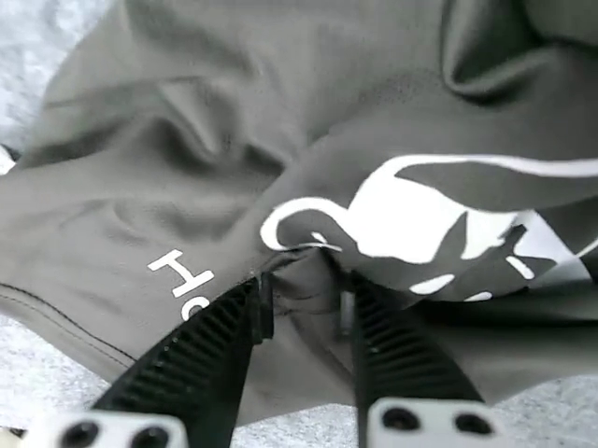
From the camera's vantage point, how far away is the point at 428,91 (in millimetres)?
93

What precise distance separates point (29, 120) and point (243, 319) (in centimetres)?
9.5

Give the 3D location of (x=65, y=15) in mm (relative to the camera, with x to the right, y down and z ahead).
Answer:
(-60, -55, 115)

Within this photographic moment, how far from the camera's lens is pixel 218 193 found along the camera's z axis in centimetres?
12.1

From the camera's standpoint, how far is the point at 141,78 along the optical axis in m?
0.104

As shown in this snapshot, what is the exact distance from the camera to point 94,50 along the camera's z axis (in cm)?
10.4

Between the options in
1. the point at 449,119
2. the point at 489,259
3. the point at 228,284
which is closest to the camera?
the point at 449,119

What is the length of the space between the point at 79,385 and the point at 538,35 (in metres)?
0.238

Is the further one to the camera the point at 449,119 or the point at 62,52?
the point at 62,52

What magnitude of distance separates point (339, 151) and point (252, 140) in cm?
2.6

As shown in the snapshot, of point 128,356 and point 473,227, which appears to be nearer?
point 473,227

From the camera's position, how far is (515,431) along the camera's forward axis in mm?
182

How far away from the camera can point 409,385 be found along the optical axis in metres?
0.083

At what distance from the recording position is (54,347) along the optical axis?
0.657 feet

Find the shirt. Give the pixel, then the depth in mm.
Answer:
(188, 159), 120 mm

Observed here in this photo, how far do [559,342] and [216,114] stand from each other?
112mm

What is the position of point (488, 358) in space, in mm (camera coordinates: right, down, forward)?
(58, 40, 123)

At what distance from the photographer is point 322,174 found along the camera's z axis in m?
0.108
